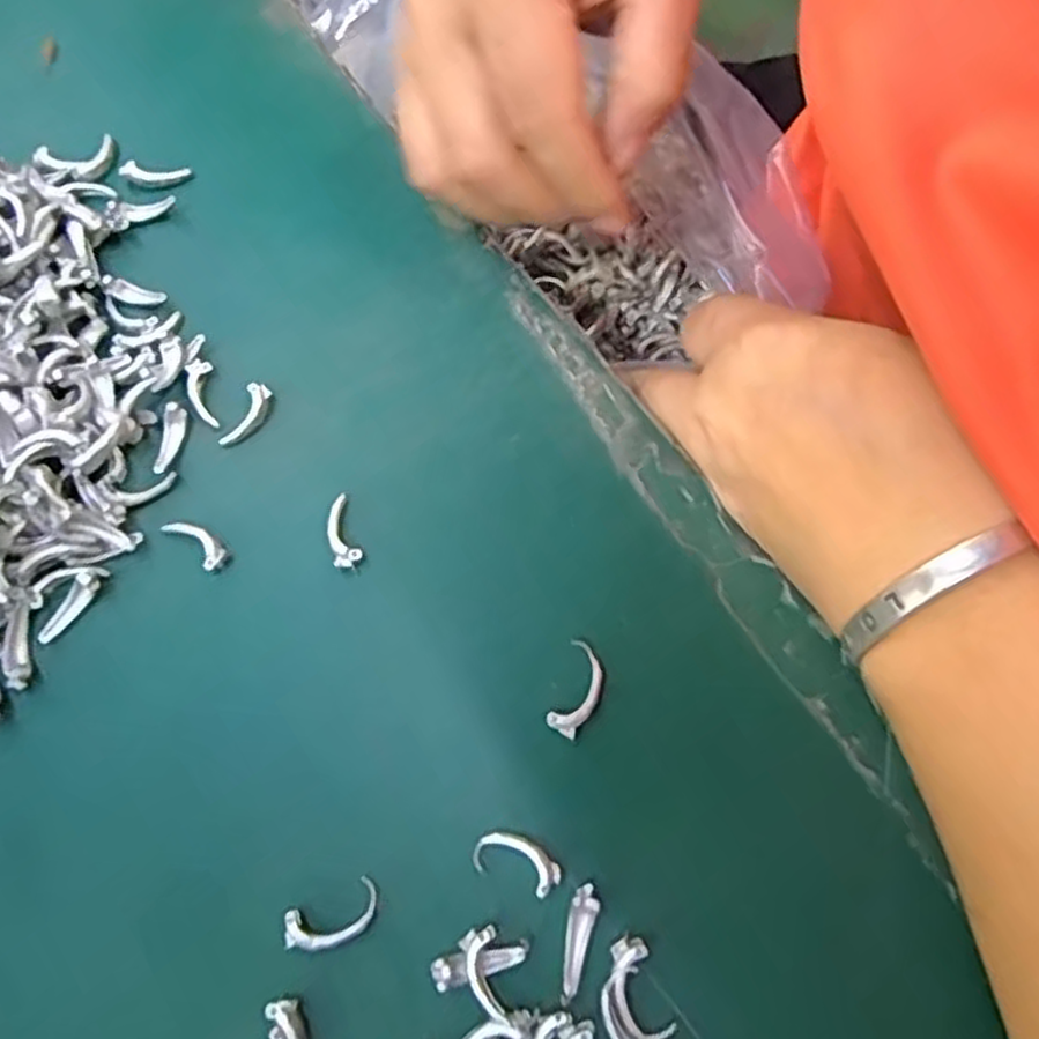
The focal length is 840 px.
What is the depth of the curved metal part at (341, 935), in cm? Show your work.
Endpoints: (284, 940), (379, 899)
True span ≈ 2.4 cm
Span in the image = √((379 − 284)² + (940 − 899)²) = 103 px
Distance = focal length × true span ÷ span in the image = 840 × 2.4 ÷ 103 = 19.6 cm
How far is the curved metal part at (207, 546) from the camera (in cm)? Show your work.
Endpoints: (173, 522), (225, 567)
True span ≈ 1.8 cm
Span in the image = √((225 − 173)² + (567 − 522)²) = 69 px
Distance = focal length × true span ÷ span in the image = 840 × 1.8 ÷ 69 = 21.9 cm
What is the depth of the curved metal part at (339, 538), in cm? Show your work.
Endpoints: (334, 499), (356, 570)
True span ≈ 2.0 cm
Span in the image = √((356 − 334)² + (570 − 499)²) = 74 px
Distance = focal length × true span ÷ span in the image = 840 × 2.0 ÷ 74 = 22.7 cm
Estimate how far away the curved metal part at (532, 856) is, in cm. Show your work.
Endpoints: (476, 842), (560, 882)
True span ≈ 2.2 cm
Span in the image = √((560 − 476)² + (882 − 842)²) = 93 px
Distance = focal length × true span ÷ span in the image = 840 × 2.2 ÷ 93 = 19.9 cm
